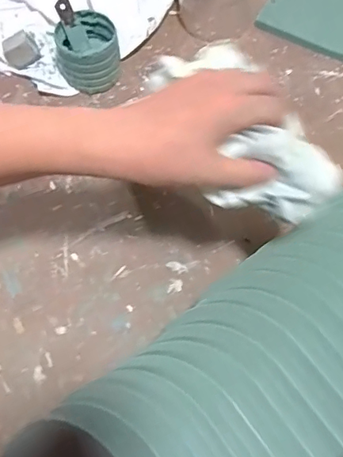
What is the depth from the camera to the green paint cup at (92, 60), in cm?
51.8
